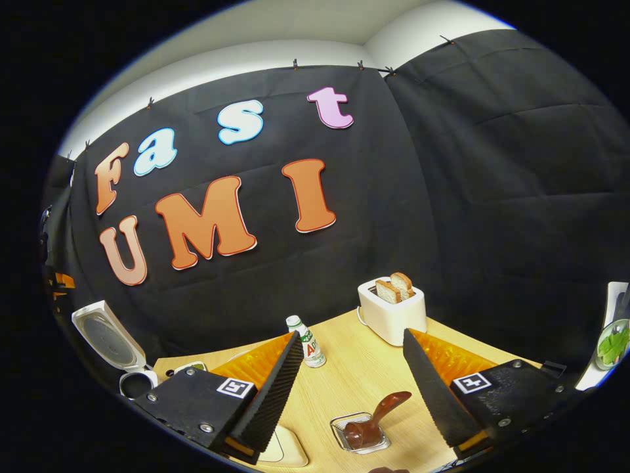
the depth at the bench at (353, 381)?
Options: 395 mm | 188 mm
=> 395 mm
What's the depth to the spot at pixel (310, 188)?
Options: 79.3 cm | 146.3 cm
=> 79.3 cm
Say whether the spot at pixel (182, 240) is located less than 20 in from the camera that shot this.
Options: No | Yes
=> No
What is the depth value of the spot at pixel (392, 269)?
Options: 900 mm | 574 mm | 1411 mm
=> 900 mm
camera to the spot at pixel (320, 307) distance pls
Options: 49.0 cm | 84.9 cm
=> 84.9 cm
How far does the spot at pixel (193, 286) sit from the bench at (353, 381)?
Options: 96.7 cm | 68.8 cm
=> 68.8 cm
